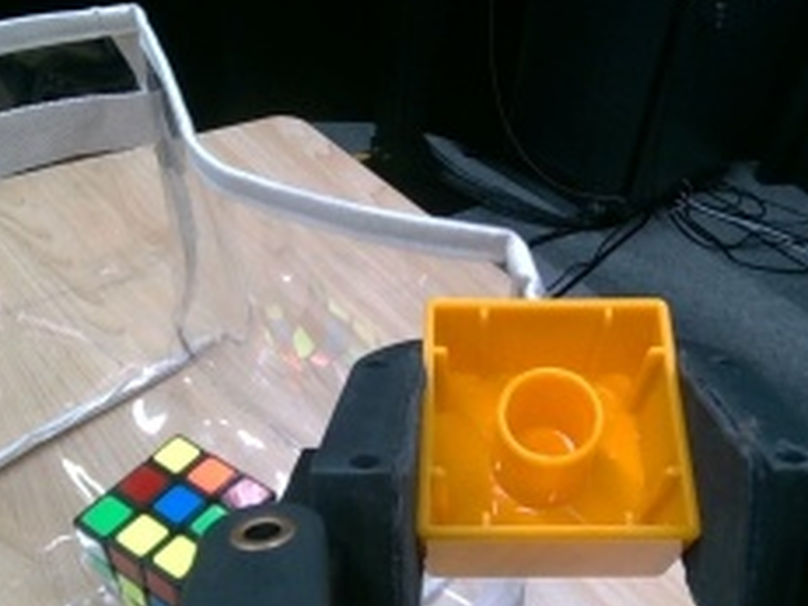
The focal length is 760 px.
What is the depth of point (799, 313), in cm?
170.3
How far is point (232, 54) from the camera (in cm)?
143.4
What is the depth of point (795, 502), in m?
0.070
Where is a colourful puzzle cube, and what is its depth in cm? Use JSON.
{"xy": [141, 530], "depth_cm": 29.5}
